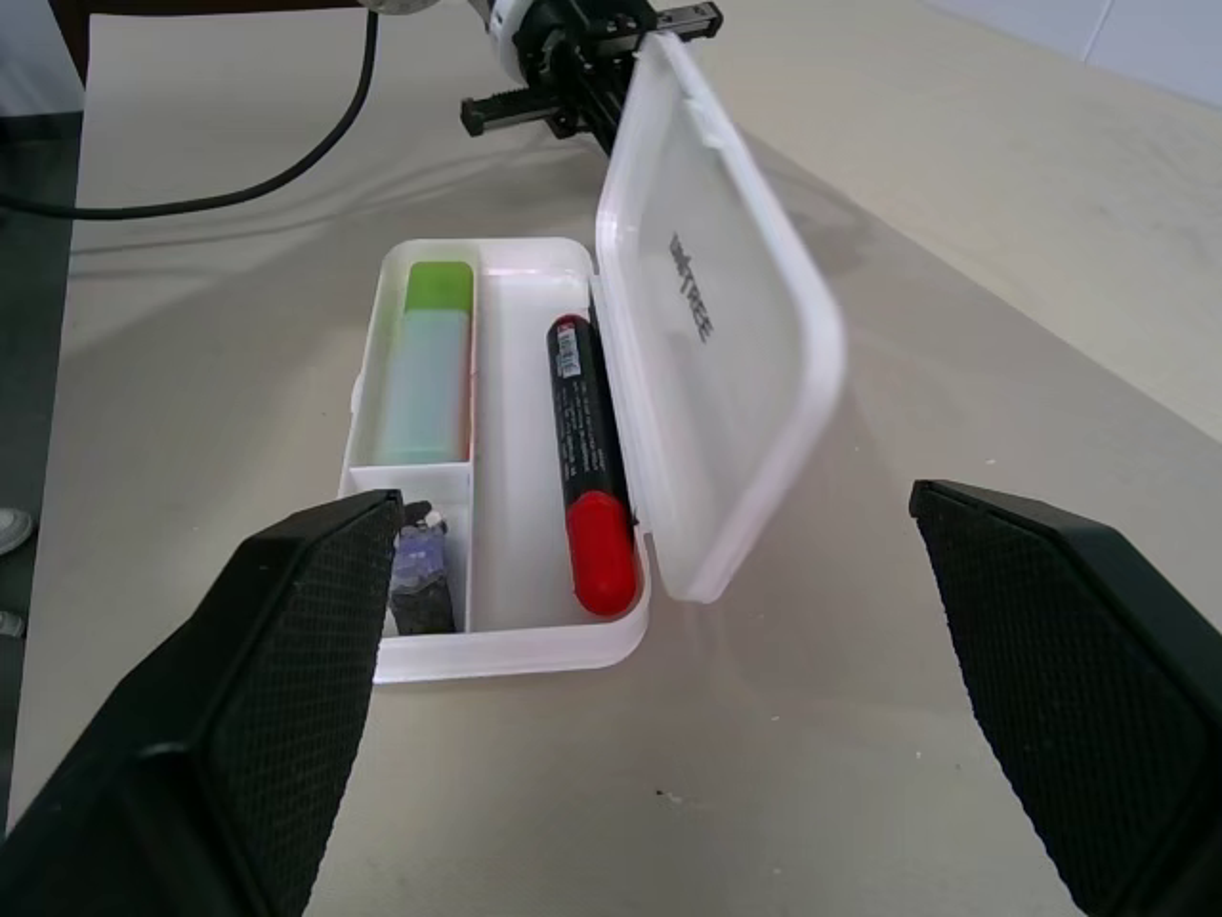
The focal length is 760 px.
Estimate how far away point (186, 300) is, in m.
0.330
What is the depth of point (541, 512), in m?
0.270
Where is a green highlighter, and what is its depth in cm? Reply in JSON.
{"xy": [426, 396], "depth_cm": 26.5}
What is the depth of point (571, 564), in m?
0.229
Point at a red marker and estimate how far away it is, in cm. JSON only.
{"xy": [592, 472], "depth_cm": 24.5}
